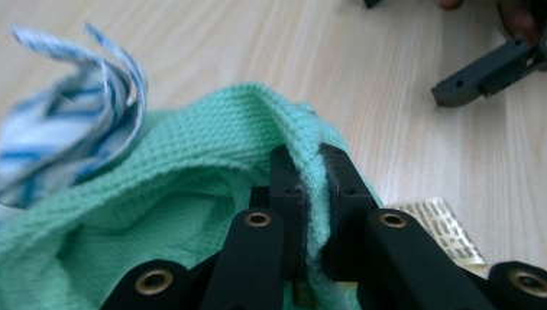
the spot at column 248, row 29 z distance from camera (inches): 7.1
the spot at column 350, row 206–the spot at column 410, row 194 distance (inches): 2.9
farther one between the spot at column 410, row 194 and the spot at column 172, row 22: spot at column 172, row 22
